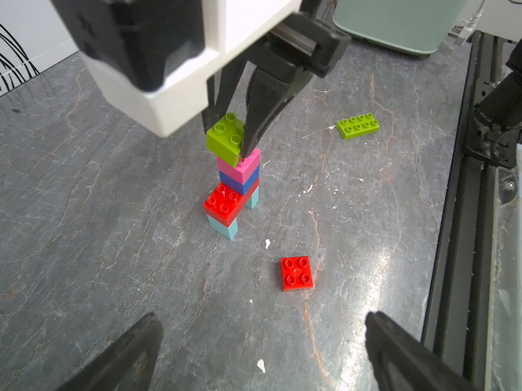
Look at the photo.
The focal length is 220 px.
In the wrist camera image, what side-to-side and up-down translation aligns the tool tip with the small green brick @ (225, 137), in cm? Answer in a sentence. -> The end effector points straight at the small green brick @ (225, 137) after shifting 3.2 centimeters to the left and 4.7 centimeters up.
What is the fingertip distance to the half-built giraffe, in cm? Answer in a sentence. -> The gap between the jaw tips and the half-built giraffe is about 14.7 centimeters.
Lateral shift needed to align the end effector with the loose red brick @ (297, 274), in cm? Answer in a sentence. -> The side-to-side move that centers the gripper on the loose red brick @ (297, 274) is 3.7 centimeters to the right.
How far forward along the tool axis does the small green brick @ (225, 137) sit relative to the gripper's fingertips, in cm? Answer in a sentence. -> Projected onto the approach axis, the distance from the fingertips to the small green brick @ (225, 137) comes to 12.2 centimeters.
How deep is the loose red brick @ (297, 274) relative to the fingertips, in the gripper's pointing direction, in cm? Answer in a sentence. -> Looking down the gripper's axis, the fingertips are behind the loose red brick @ (297, 274) by 11.5 centimeters.
